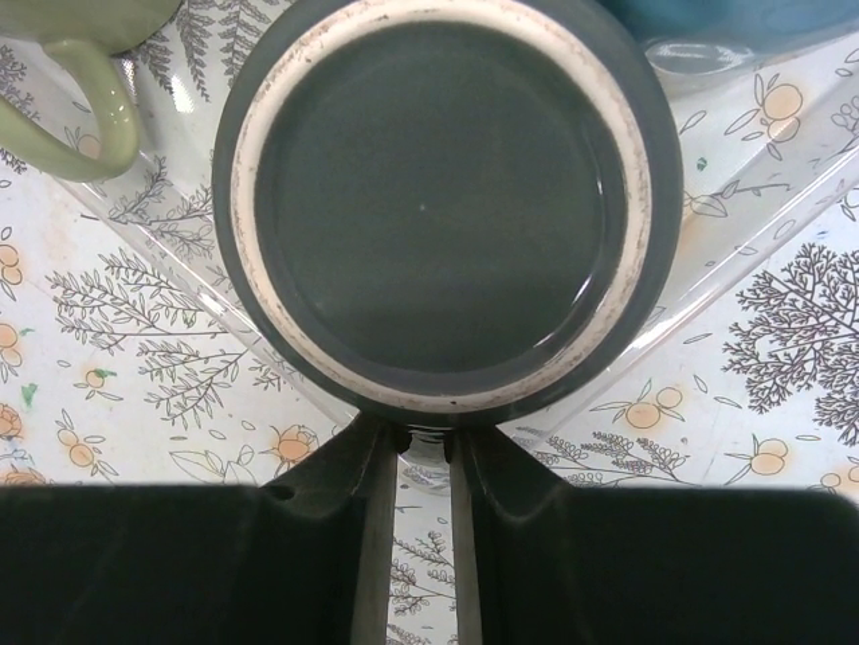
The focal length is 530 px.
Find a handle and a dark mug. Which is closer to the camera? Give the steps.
Handle: pixel (85, 61), depth ≈ 15.6 cm
Dark mug: pixel (448, 182), depth ≈ 8.7 cm
Compare the depths: 8.7 < 15.6
Closer to the camera: dark mug
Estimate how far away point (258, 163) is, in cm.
8.9
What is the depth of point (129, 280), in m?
0.203
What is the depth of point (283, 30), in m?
0.083
